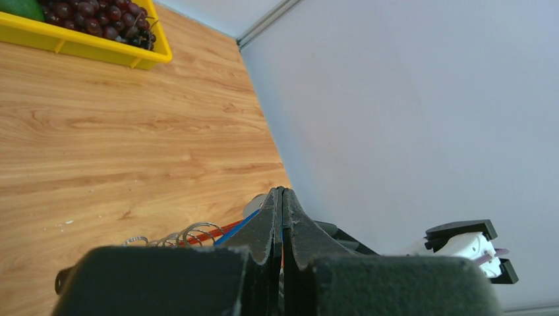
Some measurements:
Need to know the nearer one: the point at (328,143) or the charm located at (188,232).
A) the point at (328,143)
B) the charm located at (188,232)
B
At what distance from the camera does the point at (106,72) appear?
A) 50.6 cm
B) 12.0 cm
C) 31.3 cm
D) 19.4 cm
A
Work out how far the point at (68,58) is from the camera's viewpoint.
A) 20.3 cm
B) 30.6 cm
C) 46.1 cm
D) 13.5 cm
C
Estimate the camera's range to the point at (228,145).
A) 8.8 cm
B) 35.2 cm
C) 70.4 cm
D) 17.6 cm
C
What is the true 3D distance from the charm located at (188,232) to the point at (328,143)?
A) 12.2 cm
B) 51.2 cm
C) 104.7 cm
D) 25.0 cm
B
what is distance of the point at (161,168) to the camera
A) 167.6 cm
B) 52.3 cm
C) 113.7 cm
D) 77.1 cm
B
